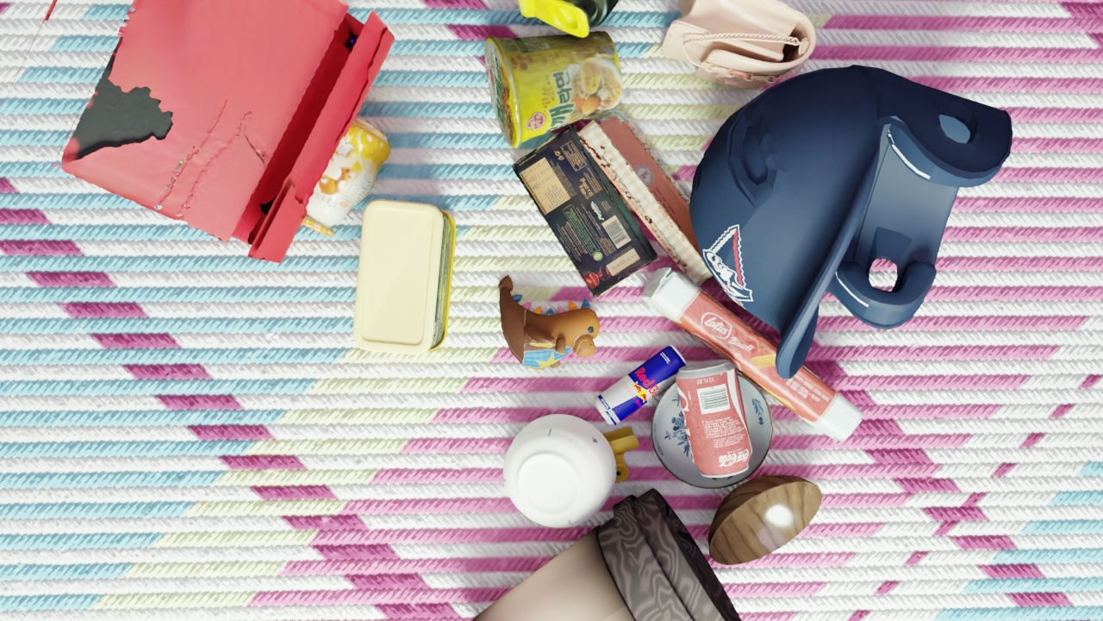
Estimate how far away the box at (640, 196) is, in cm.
74.3
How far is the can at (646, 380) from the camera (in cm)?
75.8
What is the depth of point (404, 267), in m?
0.672
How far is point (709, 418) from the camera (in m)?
0.678
